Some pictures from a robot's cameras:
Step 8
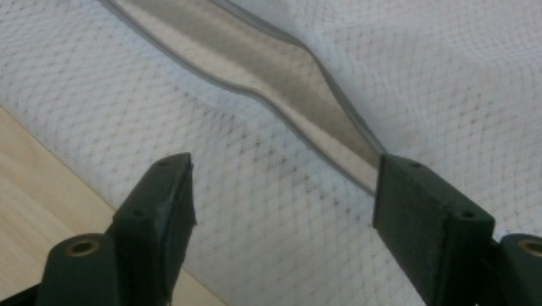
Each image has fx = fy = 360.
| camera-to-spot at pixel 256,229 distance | 162 millimeters |
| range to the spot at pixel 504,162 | 199 millimeters |
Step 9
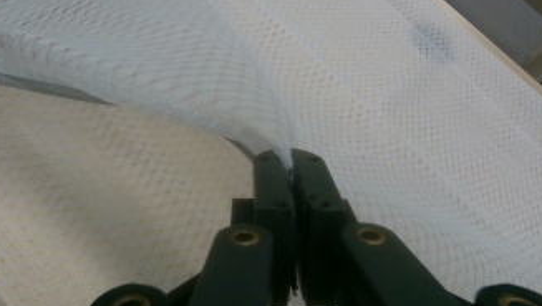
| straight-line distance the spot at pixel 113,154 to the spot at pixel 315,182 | 137 millimeters |
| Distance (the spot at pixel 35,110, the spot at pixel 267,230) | 172 millimeters |
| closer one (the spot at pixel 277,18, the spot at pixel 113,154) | the spot at pixel 113,154 |
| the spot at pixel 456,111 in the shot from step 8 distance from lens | 207 millimeters |
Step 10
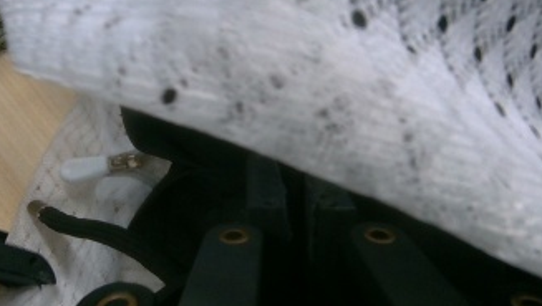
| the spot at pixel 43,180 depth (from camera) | 148 millimeters |
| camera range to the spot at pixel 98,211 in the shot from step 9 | 174 millimeters |
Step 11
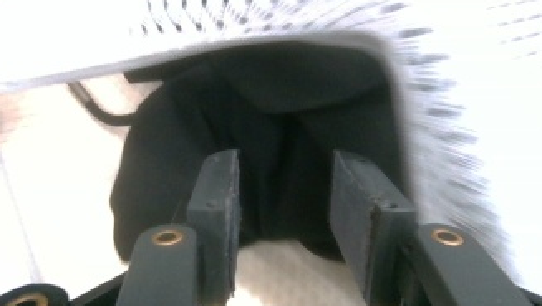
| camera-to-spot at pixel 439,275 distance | 58 millimeters |
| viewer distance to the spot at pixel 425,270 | 63 millimeters |
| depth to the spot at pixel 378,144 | 117 millimeters |
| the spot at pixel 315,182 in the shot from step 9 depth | 92 millimeters |
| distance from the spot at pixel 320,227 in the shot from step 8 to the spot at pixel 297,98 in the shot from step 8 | 71 millimeters |
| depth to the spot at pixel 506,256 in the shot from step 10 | 68 millimeters |
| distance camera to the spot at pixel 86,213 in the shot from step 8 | 150 millimeters |
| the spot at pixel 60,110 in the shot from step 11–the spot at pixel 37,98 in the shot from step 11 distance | 15 millimeters |
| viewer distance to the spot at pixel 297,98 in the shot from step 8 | 197 millimeters |
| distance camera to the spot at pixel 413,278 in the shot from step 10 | 57 millimeters |
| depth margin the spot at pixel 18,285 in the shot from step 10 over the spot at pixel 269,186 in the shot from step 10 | 32 millimeters |
